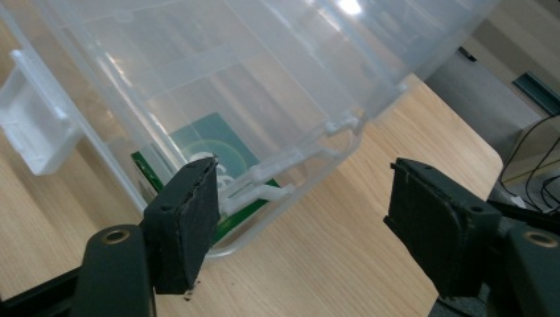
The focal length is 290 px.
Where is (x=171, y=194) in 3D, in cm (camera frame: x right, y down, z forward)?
(-2.9, 1.0, 7.6)

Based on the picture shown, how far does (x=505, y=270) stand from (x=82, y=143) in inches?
12.45

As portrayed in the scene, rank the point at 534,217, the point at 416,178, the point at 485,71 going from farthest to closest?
the point at 485,71 > the point at 534,217 > the point at 416,178

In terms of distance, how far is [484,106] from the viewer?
5.554 ft

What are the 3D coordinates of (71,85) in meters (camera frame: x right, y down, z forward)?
(-0.214, -0.075, 0.293)

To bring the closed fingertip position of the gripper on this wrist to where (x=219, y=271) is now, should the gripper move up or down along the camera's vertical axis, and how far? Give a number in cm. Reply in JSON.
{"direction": "down", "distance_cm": 9.5}

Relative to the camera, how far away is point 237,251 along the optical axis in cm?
26.9

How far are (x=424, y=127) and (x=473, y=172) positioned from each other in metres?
0.099

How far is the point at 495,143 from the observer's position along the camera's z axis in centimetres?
155.1

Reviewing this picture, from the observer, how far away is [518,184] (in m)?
1.423

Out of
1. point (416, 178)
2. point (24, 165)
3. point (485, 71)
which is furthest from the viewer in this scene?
point (485, 71)

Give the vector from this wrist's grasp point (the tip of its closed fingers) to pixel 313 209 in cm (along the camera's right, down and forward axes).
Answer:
(2.9, 5.0, 20.5)

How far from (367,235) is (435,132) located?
23.1cm

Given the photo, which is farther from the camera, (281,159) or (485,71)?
(485,71)

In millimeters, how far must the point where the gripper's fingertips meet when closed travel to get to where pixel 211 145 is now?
123

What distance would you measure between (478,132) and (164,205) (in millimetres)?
1845

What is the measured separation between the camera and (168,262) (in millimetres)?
70

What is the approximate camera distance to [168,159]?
19.7 centimetres

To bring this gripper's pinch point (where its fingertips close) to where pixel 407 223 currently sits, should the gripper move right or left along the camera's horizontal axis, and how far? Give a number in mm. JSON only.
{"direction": "right", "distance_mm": 31}

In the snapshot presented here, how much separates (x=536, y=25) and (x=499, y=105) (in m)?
0.822

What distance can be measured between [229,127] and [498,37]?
4.606 ft

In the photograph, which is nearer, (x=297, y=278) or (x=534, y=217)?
(x=297, y=278)

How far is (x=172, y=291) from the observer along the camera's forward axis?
0.072m

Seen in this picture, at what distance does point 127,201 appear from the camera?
10.20 inches

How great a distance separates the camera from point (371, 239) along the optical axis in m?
0.323

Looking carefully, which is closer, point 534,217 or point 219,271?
point 219,271

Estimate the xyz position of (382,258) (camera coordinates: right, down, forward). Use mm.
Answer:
(114, 111, 317)
